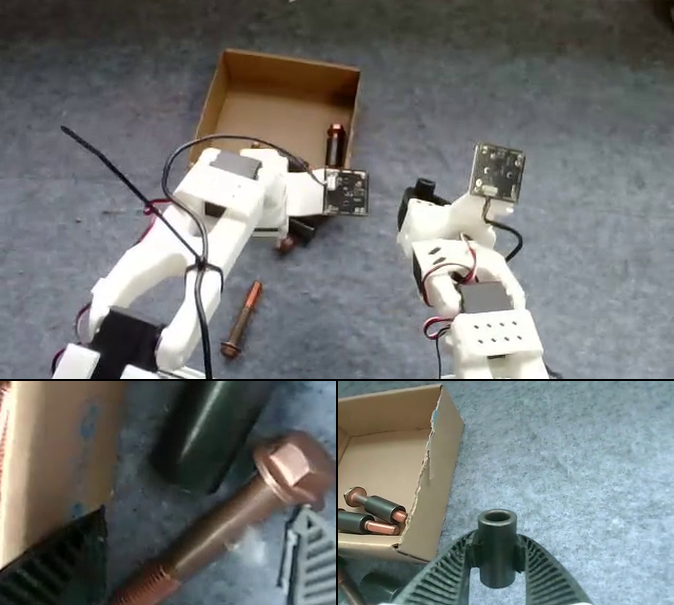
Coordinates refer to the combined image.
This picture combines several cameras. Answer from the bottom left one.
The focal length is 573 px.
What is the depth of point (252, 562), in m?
0.15
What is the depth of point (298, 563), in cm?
10.7
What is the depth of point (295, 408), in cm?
13.2
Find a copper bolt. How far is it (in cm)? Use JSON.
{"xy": [211, 535], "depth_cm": 13.8}
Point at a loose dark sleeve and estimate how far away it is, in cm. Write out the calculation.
Position in the image: (215, 408)
Edge pixels: (180, 392), (249, 433)
Apparent size = sqrt((249 - 180)^2 + (433 - 392)^2) = 80 px
Real size ≈ 1.8 cm
Distance from the camera = focal length * real size / apparent size = 573 * 1.8 / 80 = 12.9 cm
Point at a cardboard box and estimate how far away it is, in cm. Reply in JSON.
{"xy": [65, 389], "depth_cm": 10.2}
